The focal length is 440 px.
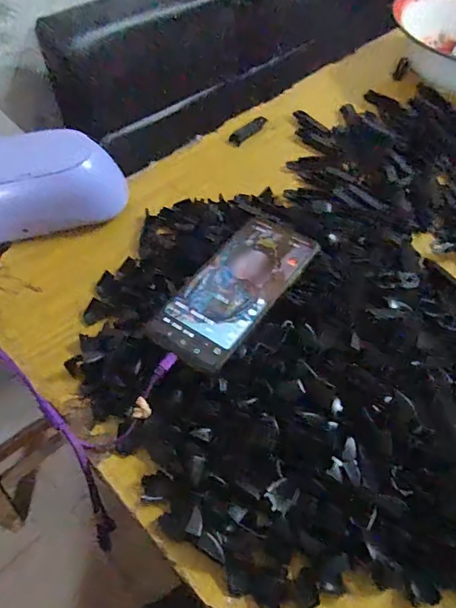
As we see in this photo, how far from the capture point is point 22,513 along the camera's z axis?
94.8 cm

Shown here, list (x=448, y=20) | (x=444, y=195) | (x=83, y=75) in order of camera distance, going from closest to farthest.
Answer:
(x=444, y=195), (x=448, y=20), (x=83, y=75)

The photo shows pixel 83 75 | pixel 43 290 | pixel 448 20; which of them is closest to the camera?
pixel 43 290

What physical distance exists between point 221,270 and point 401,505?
23.3 cm

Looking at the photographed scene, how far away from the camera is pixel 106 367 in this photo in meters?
0.367

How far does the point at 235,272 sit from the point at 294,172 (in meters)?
0.202

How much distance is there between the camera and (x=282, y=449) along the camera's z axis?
314mm

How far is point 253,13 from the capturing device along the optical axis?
987mm

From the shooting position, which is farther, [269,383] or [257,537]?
[269,383]

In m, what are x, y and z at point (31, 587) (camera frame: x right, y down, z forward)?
(-0.421, 0.607, 0.931)

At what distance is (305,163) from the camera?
0.540 m

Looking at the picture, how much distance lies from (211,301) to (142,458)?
138 mm

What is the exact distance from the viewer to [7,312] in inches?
15.94

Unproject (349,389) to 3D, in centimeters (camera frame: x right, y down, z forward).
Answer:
(9.3, 6.6, 33.5)

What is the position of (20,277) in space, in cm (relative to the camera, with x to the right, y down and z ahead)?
(-20.4, -2.6, 43.3)

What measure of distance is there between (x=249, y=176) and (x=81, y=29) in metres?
0.544

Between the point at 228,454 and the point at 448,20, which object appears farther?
the point at 448,20

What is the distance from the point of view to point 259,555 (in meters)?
0.292

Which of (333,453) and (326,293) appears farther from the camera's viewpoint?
(326,293)

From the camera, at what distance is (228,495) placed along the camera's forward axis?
0.308m

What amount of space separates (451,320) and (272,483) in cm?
21.5

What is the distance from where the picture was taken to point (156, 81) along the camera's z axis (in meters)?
0.952

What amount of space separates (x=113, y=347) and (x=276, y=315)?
0.462 ft
